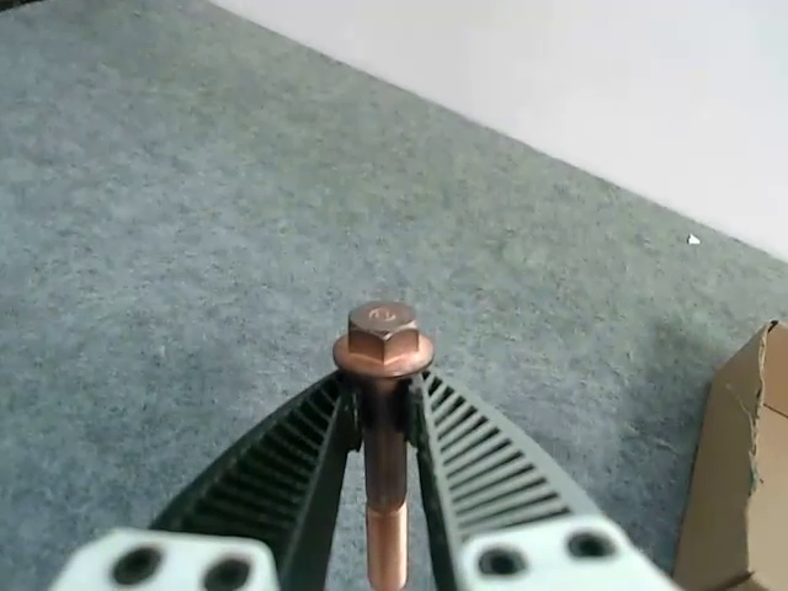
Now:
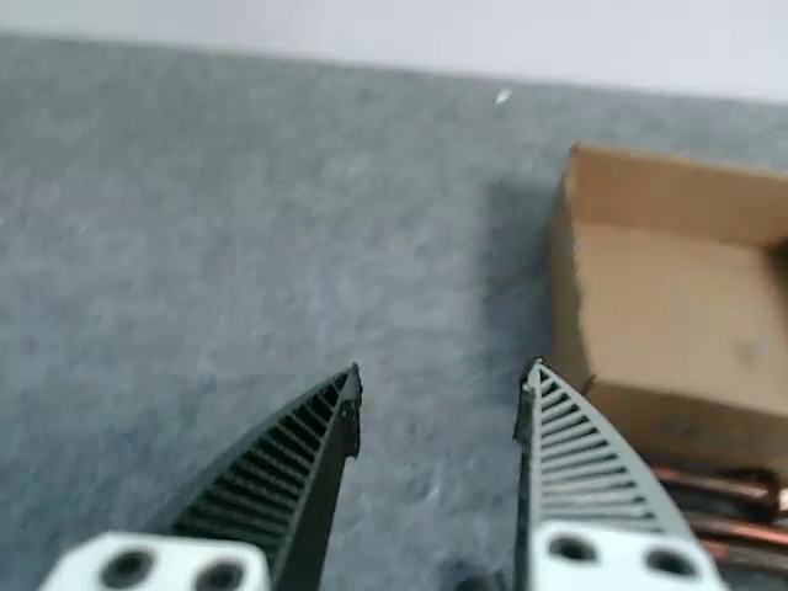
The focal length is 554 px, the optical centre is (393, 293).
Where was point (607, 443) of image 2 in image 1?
on the gripper
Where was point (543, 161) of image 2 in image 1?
[719, 320]
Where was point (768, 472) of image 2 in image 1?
out of view
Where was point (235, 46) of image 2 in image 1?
[457, 106]
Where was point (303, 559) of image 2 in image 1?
on the gripper
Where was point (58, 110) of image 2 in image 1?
[293, 111]
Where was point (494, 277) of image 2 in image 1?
[641, 419]
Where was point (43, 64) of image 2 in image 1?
[292, 66]
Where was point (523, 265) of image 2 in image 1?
[674, 418]
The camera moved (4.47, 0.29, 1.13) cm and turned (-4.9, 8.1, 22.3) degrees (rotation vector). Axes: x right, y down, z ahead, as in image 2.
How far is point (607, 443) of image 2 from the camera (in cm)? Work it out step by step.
Same point in image 1: it moves with the camera, so can't triangulate
Depth ≈ 10.2 cm
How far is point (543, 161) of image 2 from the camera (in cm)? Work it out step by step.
Same point in image 1: (719, 320)
Lens distortion: small
Corrected for the turn = (719, 320) rotated by (4.9, -8.1, -22.3) degrees = (603, 170)
Shift in x = 603 - 543 = 60 px
Pixels from centre = 603 - 393 = 210 px
Depth = (focal length * move right - pixels from centre * move ahead) / shift = (554 * 4.47 - 210 * 1.13) / 60 = (2476.38 - 237.3) / 60 = 2239.08 / 60 = 37.3 cm
